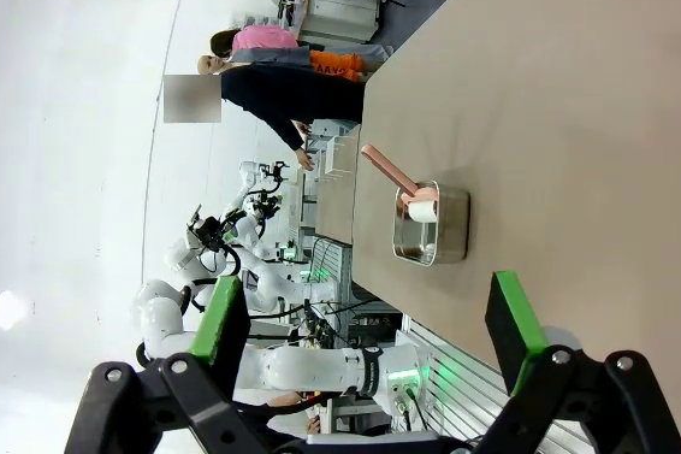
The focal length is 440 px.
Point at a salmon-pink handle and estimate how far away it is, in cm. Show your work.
Position in the image: (380, 161)
Edge pixels: (363, 147), (414, 192)
Span in the image = √((414 - 363)² + (192 - 147)²) = 68 px
True span ≈ 10.7 cm
Depth = focal length · true span / span in the image = 440 · 10.7 / 68 = 69.2 cm
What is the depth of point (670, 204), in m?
0.30
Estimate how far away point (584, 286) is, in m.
0.39
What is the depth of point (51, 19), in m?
4.29
